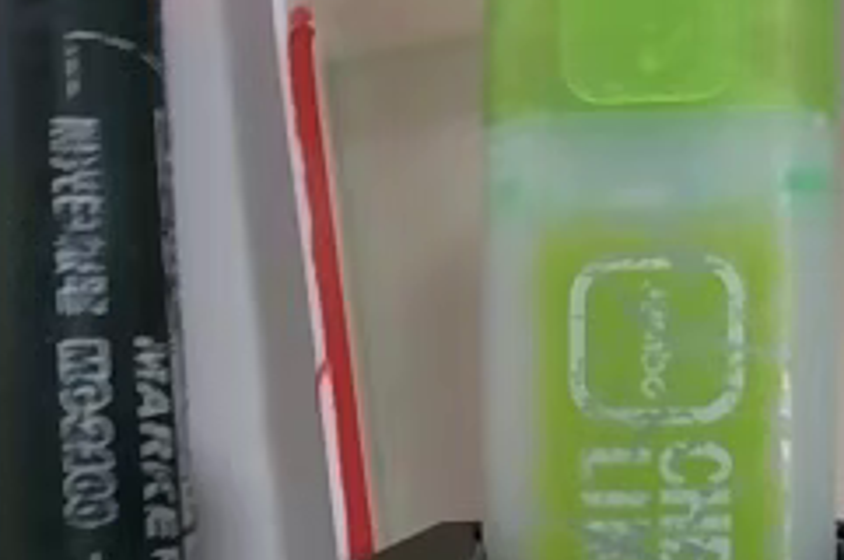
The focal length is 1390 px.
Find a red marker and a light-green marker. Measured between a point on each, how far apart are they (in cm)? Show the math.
Red marker: pixel (78, 505), depth ≈ 11.4 cm
Light-green marker: pixel (663, 159), depth ≈ 9.5 cm
Offset in the image plane ≈ 5.3 cm
Depth offset = 11.4 - 9.5 = 1.9 cm
Total distance = √(offset in the image plane² + depth offset²) = √(5.3² + 1.9²) = 5.6 cm
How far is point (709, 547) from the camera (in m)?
0.091
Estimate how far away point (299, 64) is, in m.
0.125
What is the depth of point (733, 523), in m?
0.091
